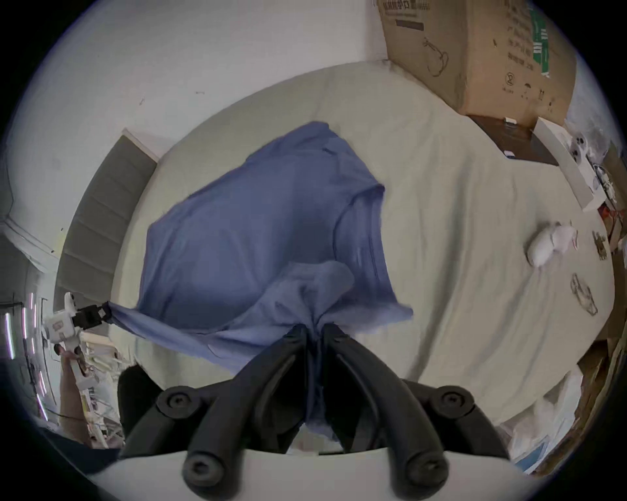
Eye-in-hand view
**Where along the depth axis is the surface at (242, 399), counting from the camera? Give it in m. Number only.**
0.045

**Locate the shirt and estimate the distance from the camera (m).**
(257, 216), 0.320 m

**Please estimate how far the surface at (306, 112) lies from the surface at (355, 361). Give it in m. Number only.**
0.548

